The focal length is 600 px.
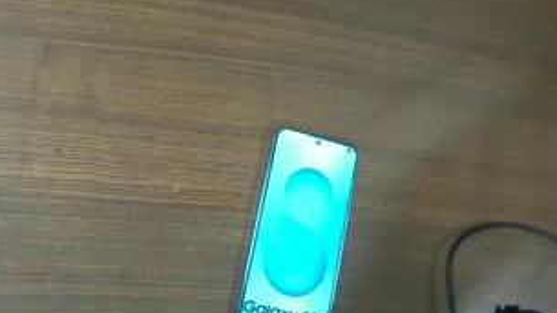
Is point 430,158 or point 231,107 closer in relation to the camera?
point 231,107

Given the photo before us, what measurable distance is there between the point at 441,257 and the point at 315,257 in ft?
0.381

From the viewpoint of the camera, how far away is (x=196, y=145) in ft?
1.411

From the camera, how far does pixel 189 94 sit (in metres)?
0.432

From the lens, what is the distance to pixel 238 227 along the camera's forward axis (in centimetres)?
43.6

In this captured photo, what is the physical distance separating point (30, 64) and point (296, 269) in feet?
0.786

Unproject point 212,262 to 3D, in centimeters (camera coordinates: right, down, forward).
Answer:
(-4.8, 7.5, 42.6)

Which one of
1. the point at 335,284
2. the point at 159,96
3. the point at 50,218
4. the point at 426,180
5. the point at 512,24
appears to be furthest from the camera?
the point at 512,24

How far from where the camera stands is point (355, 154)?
0.468 m

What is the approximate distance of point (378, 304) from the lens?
47.3cm

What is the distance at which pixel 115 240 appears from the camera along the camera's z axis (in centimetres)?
40.2

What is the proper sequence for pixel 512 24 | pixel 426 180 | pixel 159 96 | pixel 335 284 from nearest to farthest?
1. pixel 159 96
2. pixel 335 284
3. pixel 426 180
4. pixel 512 24

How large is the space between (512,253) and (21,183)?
1.316 feet

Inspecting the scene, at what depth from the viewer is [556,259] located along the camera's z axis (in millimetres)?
542

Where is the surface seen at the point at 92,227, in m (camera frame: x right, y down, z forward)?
(-0.127, 0.048, 0.397)

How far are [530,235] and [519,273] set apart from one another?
0.035m

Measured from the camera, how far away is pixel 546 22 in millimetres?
569

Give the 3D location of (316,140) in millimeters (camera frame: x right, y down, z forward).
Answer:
(28, -13, 457)

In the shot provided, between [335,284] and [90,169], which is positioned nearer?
[90,169]

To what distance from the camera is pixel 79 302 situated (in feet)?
1.278

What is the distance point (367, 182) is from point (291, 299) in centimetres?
11.2

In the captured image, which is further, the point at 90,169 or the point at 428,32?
the point at 428,32

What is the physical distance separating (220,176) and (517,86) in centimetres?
29.1
